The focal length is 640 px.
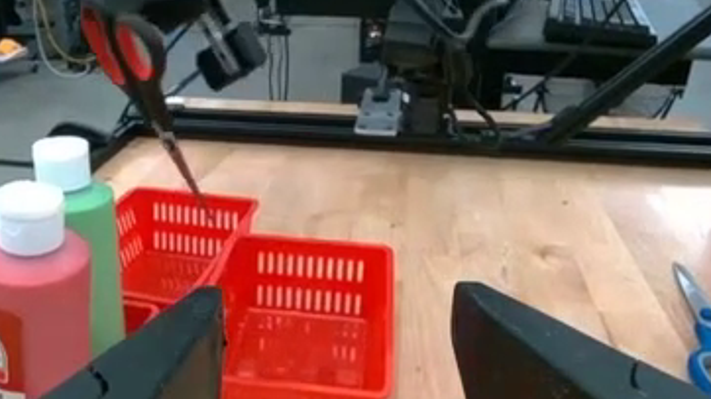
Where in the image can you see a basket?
[195, 234]

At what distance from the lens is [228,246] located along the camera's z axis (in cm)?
42.2

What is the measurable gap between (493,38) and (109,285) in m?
0.868

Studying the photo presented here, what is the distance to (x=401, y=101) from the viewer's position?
0.777m

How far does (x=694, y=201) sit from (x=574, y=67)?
40.6cm

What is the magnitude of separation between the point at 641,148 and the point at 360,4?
0.532 metres

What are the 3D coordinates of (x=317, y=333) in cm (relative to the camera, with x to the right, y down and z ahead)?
(-2.7, 9.1, 43.6)

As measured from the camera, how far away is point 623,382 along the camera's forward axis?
0.240 ft

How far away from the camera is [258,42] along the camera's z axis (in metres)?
0.436

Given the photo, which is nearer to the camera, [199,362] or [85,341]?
[199,362]

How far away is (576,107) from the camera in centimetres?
73.8

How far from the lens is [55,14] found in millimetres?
3956

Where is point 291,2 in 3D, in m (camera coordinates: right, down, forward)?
(-0.116, -0.350, 1.125)

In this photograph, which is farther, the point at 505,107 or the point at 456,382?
the point at 505,107

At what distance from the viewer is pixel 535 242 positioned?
56.9 centimetres

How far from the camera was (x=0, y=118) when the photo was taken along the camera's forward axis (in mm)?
3277

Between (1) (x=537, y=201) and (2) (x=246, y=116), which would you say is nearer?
(1) (x=537, y=201)
